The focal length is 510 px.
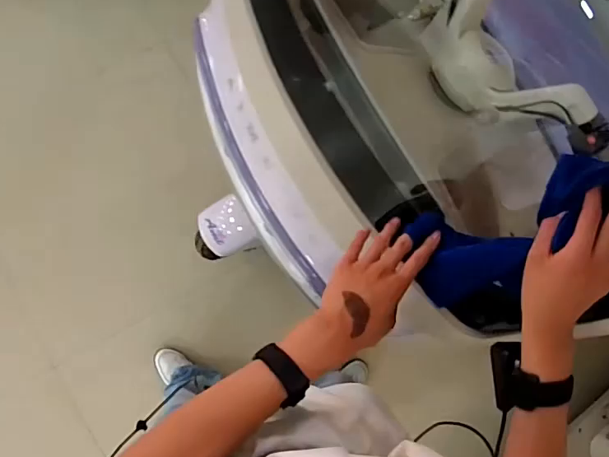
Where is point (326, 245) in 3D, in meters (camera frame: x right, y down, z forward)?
(0.034, 0.025, 0.769)

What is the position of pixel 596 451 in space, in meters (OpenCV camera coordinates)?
(0.981, 0.675, 1.331)

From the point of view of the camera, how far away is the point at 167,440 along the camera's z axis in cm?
41.7

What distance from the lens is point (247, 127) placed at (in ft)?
2.506

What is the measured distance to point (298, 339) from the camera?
1.597ft

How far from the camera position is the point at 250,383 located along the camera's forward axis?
17.58 inches

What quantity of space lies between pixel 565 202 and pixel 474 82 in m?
0.416

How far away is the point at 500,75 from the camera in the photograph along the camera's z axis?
775 mm

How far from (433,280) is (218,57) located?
499mm

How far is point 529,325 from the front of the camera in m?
0.439

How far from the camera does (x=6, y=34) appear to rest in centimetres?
150.7

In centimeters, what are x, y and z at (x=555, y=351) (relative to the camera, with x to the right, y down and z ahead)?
(23.9, 10.6, 42.4)

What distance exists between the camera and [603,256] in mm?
393

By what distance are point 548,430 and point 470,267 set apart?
0.196 metres

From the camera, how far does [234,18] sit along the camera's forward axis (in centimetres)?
71.7
